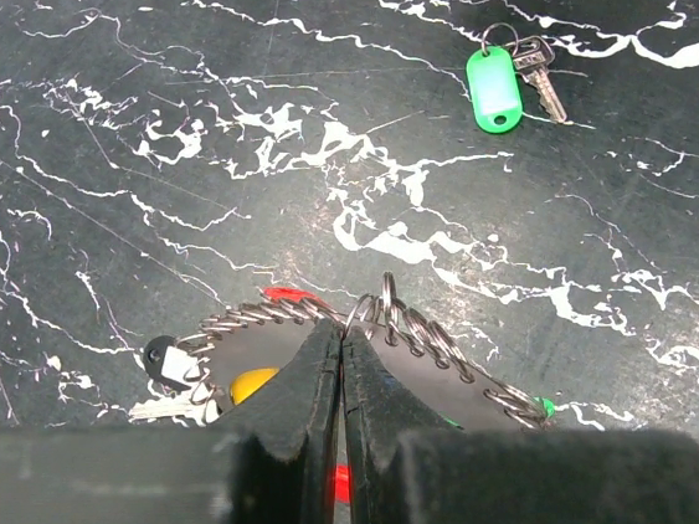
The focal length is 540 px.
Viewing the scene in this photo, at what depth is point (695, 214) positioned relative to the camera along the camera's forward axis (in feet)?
0.738

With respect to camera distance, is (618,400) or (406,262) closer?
(618,400)

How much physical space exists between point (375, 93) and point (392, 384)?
216 millimetres

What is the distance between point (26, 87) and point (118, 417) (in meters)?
0.231

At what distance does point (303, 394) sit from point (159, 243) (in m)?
0.211

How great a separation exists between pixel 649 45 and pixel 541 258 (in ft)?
0.402

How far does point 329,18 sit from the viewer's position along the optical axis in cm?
30.8

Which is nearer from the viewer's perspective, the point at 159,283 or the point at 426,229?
the point at 426,229

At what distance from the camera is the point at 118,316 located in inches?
10.57

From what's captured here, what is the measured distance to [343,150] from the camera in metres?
0.274

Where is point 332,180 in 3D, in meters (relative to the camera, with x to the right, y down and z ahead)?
(-0.009, -0.041, 0.269)

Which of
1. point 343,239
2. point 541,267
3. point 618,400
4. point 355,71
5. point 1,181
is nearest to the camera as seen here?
point 618,400

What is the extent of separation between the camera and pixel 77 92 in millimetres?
332

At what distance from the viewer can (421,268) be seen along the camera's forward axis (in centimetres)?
24.3

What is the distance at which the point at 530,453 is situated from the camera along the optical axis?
0.105 feet

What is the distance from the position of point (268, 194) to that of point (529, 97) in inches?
5.40

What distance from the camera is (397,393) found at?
0.092 meters

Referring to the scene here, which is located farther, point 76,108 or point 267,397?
point 76,108

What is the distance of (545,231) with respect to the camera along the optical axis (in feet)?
0.775

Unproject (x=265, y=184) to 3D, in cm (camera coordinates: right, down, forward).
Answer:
(-4.3, -4.0, 27.7)

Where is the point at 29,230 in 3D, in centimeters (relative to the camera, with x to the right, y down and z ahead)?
(-18.1, -1.8, 30.1)

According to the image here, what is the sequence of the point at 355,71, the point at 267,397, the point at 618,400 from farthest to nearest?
the point at 355,71
the point at 618,400
the point at 267,397

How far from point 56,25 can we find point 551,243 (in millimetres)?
346
